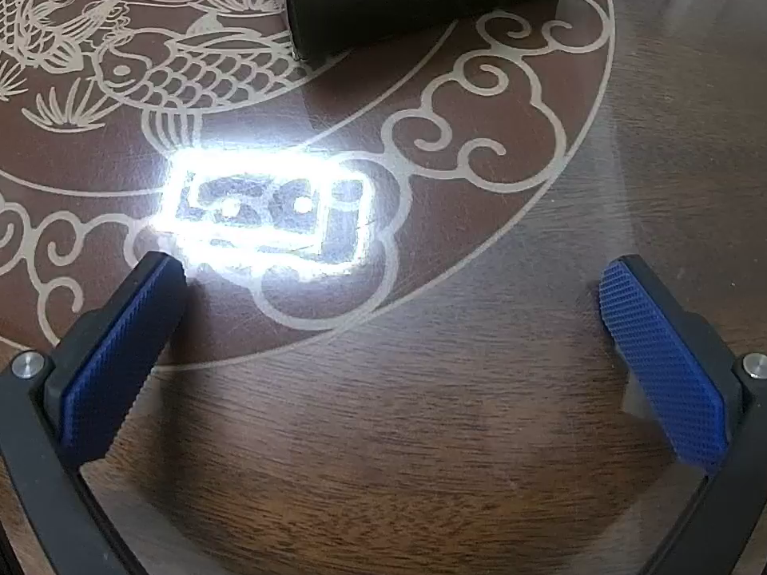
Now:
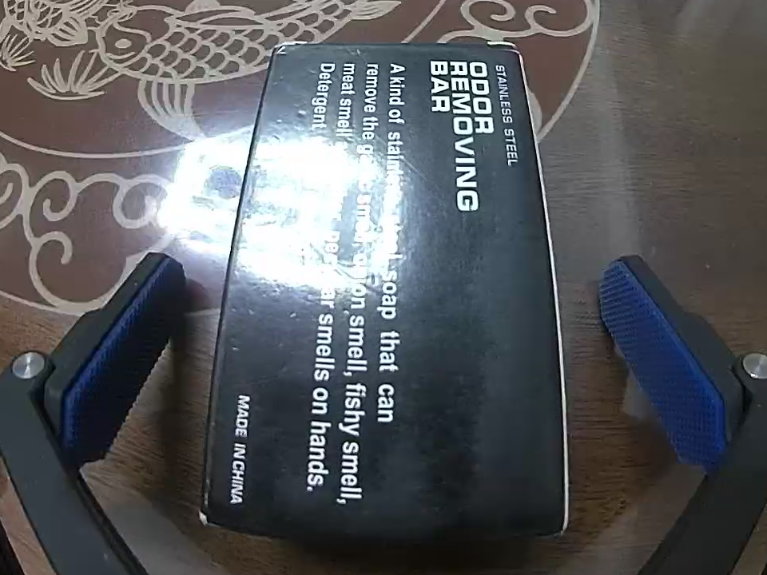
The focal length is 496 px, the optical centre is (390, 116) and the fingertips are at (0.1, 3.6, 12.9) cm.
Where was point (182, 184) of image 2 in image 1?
[194, 222]
